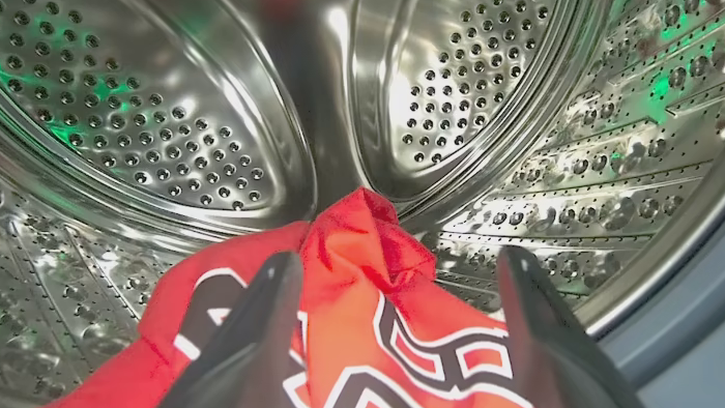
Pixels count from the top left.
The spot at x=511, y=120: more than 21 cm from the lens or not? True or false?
True
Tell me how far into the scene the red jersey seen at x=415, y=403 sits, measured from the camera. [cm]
Roughly 15.0 cm
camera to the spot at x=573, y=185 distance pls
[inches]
Roughly 15.1 in
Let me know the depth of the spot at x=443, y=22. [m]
Roughly 0.393 m
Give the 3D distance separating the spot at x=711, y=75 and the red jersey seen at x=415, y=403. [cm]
Roughly 28.3 cm
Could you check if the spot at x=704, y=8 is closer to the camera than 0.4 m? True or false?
True
